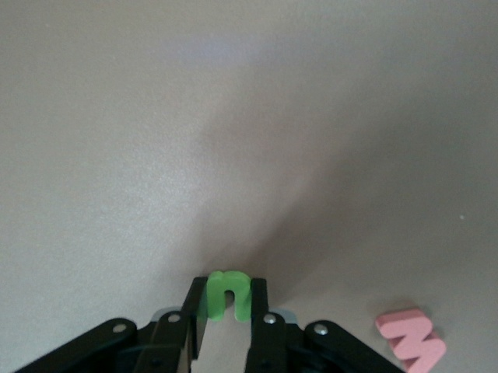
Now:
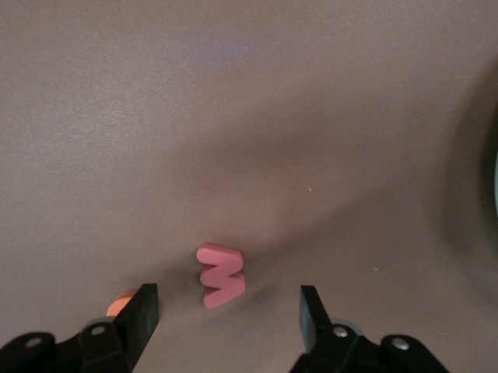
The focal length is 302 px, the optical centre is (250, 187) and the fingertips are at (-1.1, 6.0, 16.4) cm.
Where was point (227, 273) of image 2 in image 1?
[420, 338]
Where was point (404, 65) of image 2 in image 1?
out of view
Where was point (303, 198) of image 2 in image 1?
[457, 231]
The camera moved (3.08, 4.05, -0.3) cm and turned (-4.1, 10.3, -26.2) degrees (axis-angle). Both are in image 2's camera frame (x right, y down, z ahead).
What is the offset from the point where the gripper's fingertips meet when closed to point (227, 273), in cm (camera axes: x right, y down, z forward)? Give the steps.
Same point in image 1: (420, 338)
Lens distortion: small
Without the rotation = (420, 338) rotated by (4.1, -10.3, 26.2) degrees = (282, 347)
Parallax in y = 347 - 273 = 74 px
Pixels from centre = 347 - 187 = 160 px
Depth = (focal length * move down - pixels from centre * move ahead) / parallax = (302 * 4.05 - 160 * (-0.3)) / 74 = (1223.1 - (-48)) / 74 = 1271.1 / 74 = 17.2 cm
Right of the camera = (x - centre x) * depth / focal length = (227 - 250) * 17.2 / 302 = -1.3 cm
Down from the camera = (y - centre y) * depth / focal length = (273 - 187) * 17.2 / 302 = 4.9 cm
From the fingertips = (right, down, depth) - fingertips = (-1.3, 4.9, 17.2) - (-1.1, 6.0, 16.4) = (-0.2, -1.1, 0.8) cm
Between the fingers? maybe
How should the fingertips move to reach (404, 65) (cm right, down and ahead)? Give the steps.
Same point in image 1: out of view, so can't triangulate
Depth ≈ 15.8 cm
Right of the camera = (x - centre x) * depth / focal length = (404 - 250) * 15.8 / 302 = 8.1 cm
Down from the camera = (y - centre y) * depth / focal length = (65 - 187) * 15.8 / 302 = -6.4 cm
From the fingertips = (right, down, depth) - fingertips = (8.1, -6.4, 15.8) - (-1.1, 6.0, 16.4) = (9.2, -12.4, -0.6) cm
Between the fingers? no
